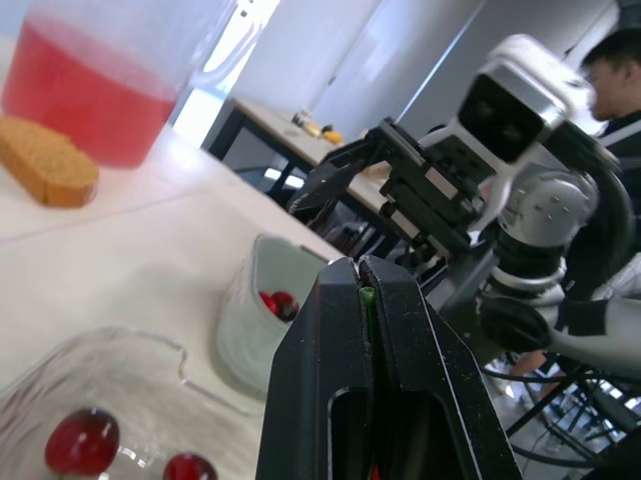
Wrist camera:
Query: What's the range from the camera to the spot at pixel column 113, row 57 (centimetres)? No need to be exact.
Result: 41 centimetres
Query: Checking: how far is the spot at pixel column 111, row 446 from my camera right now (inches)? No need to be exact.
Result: 8 inches
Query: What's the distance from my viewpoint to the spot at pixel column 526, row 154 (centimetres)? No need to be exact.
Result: 18 centimetres
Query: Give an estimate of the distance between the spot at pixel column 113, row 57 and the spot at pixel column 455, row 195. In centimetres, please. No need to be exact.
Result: 39 centimetres
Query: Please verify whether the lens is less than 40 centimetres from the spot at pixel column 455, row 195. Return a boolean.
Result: true
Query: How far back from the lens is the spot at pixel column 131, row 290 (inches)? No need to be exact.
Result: 13 inches
